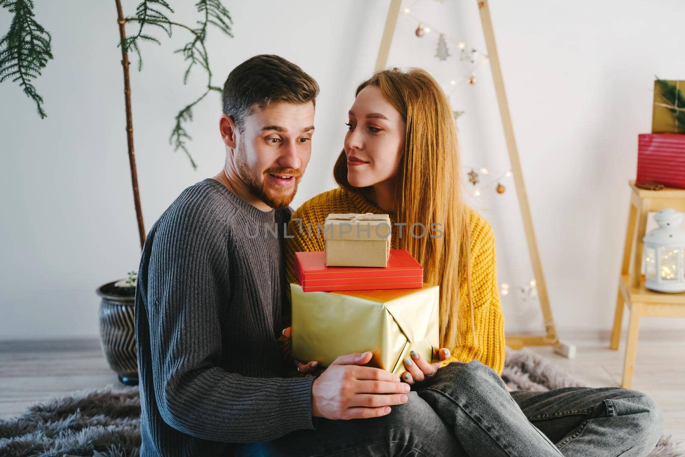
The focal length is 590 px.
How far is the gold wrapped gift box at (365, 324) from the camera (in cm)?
101.0
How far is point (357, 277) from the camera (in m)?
1.014
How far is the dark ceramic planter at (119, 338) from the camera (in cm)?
198.4
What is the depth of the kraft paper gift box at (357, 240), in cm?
101.4
